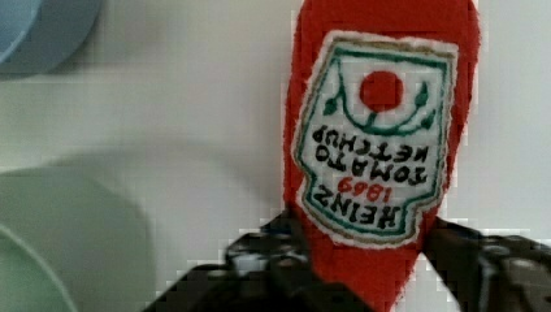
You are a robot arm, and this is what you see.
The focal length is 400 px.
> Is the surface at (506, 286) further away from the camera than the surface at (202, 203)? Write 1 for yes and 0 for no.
0
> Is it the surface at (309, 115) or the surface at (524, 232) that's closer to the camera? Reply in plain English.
It's the surface at (309, 115).
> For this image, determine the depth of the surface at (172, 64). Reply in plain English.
It's roughly 188 millimetres from the lens.
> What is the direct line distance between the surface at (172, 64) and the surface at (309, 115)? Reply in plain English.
Just about 89 millimetres.
